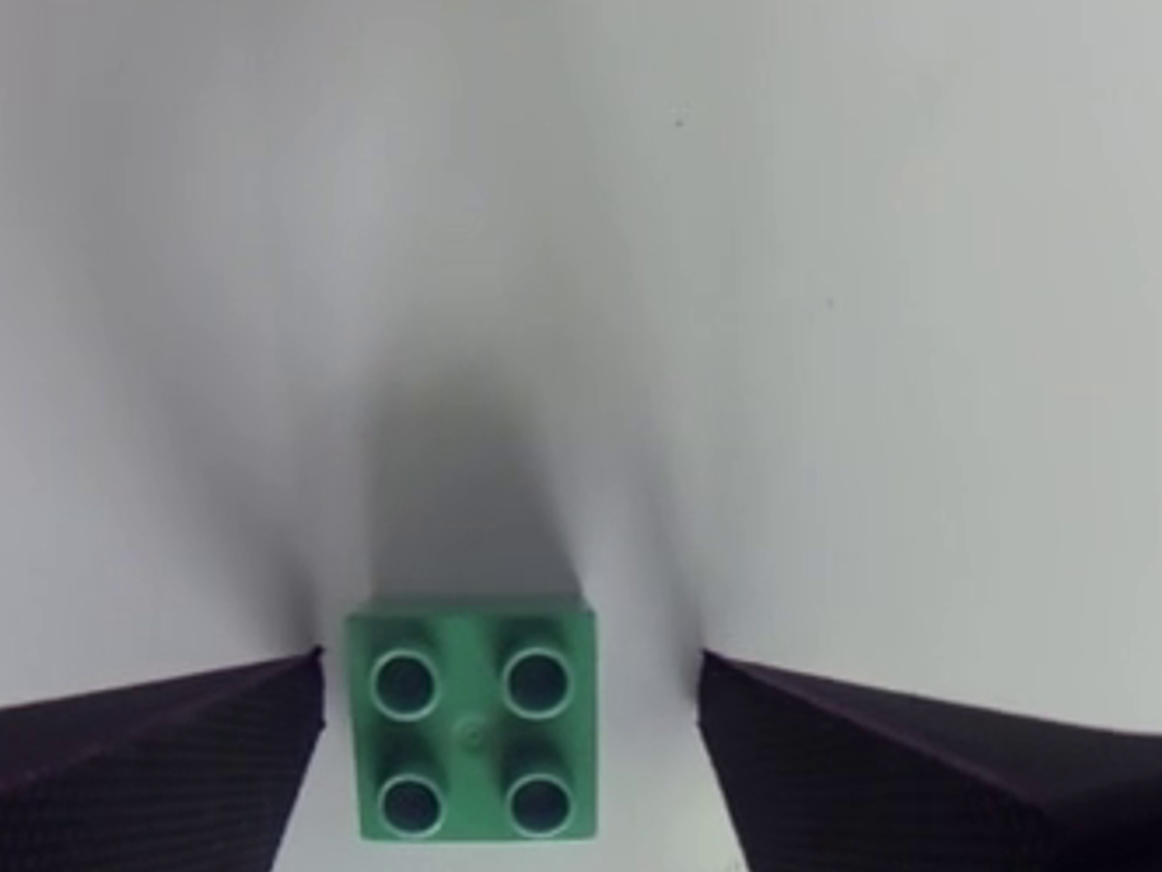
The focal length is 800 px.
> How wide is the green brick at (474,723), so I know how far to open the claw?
0.032 m
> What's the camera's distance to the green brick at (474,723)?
0.099 m
